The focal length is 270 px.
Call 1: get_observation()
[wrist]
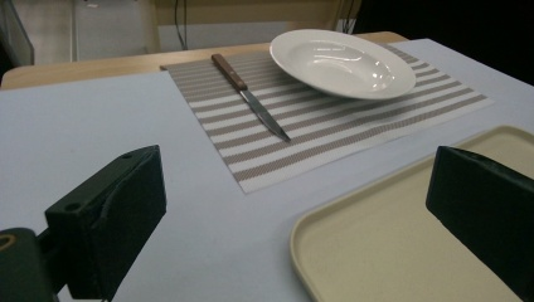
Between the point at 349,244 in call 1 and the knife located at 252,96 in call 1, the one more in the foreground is the point at 349,244 in call 1.
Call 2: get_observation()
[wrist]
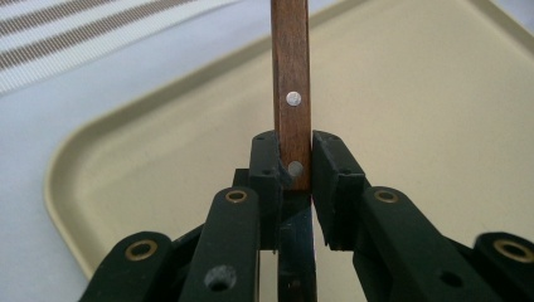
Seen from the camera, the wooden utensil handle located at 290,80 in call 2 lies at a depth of 10 cm.
